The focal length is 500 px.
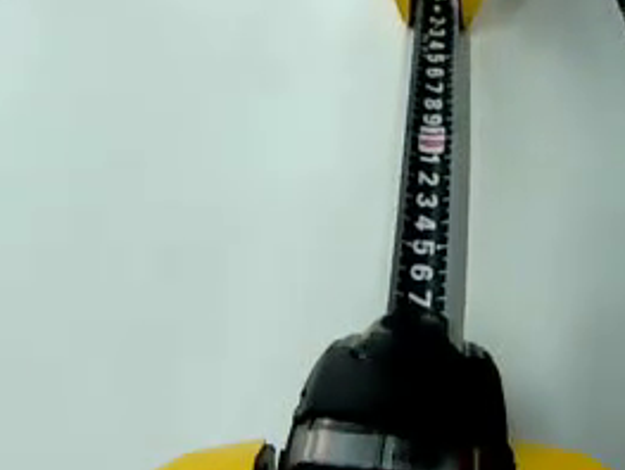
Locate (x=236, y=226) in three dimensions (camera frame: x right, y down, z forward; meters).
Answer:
(-0.034, -0.003, 0.220)

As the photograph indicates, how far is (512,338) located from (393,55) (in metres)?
0.162

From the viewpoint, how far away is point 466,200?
0.662 feet

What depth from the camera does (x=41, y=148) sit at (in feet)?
0.917

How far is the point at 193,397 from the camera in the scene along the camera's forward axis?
0.185 m

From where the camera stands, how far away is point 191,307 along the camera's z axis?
0.205 meters

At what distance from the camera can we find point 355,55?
26.1 centimetres

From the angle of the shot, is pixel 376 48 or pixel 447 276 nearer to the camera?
pixel 447 276

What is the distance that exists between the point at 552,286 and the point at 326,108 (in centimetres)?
13.7

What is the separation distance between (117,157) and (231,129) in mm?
67

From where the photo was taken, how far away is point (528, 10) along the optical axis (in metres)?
0.256

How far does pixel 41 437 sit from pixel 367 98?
8.79 inches

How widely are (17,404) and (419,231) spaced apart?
20.0cm

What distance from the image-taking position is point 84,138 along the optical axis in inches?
10.78

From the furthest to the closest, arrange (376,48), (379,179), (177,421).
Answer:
(376,48)
(379,179)
(177,421)

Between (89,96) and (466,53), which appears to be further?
(89,96)

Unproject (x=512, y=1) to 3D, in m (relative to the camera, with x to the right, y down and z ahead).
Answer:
(0.116, -0.142, 0.263)

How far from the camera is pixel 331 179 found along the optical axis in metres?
0.223

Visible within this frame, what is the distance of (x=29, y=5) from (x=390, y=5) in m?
0.361

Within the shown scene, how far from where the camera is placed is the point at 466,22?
246 mm

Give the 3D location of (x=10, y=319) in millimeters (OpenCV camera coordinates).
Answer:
(-155, 43, 221)

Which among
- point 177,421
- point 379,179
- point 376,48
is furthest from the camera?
point 376,48

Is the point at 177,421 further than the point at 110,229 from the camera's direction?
No
